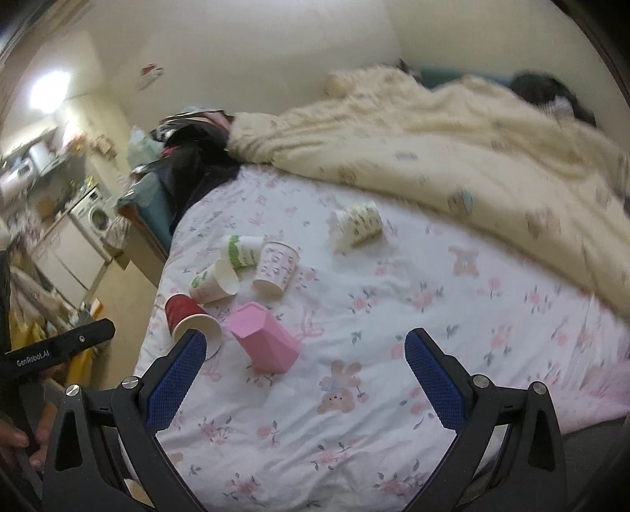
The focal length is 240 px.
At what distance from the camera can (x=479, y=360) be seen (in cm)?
21.4

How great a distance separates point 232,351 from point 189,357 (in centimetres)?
28.2

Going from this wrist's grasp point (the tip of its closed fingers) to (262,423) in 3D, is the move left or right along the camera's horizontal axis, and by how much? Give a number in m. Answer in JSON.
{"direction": "left", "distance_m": 0.055}

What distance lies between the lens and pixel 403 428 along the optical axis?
0.198 metres

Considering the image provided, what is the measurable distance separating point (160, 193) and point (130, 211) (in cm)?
13.4

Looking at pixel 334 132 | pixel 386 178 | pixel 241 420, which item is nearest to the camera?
pixel 241 420

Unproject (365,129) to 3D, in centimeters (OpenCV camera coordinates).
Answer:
(20.0, -43.7, 69.9)

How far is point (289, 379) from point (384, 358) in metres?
0.127

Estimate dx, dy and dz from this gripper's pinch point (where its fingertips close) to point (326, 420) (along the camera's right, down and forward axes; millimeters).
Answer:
(23, 147, 107)

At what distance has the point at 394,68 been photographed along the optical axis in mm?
953

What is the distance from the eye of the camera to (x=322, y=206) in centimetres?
56.6

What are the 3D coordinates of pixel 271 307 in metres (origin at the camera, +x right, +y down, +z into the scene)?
(-0.056, 0.076, 0.396)

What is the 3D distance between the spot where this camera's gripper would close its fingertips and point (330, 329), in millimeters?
216

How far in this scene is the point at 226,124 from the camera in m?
1.154

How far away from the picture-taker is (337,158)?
570 mm

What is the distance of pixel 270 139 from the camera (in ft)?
2.750

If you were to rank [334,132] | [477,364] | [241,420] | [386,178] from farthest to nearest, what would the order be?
[334,132], [386,178], [241,420], [477,364]

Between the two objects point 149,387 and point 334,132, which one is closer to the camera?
point 149,387

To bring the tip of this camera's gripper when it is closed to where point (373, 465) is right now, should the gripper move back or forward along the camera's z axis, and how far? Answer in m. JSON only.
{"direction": "forward", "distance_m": 0.045}

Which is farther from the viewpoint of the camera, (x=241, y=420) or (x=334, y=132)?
(x=334, y=132)

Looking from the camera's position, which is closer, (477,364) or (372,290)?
(477,364)

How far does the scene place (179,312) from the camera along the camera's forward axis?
1.105ft

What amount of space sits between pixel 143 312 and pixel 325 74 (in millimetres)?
1958

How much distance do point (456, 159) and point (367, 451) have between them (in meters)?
0.526

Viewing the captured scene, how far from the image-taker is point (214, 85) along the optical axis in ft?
4.009

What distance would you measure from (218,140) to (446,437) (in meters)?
1.357

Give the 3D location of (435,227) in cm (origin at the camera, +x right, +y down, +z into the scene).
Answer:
(23.2, -6.1, 38.5)
